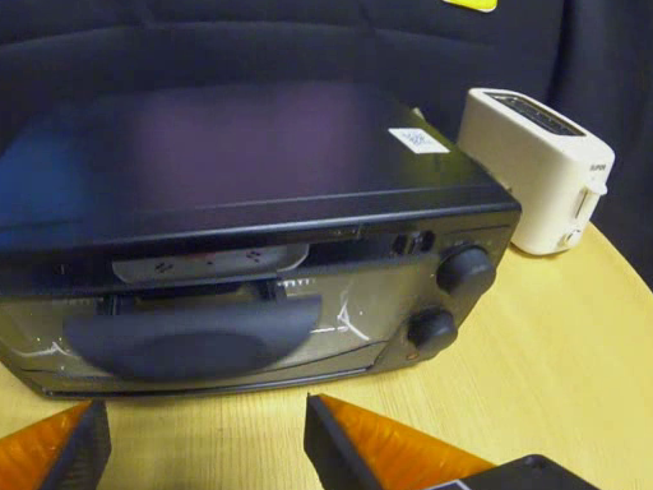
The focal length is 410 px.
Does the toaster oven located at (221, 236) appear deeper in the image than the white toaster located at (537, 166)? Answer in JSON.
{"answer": false}
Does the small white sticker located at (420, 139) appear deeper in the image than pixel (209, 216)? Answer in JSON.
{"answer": true}
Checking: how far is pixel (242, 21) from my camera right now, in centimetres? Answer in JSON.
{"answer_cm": 49.3}
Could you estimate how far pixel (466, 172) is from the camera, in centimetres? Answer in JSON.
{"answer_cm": 23.0}
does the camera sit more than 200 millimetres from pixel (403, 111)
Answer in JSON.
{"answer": true}
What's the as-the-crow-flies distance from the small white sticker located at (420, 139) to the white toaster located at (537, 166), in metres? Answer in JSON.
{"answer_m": 0.269}
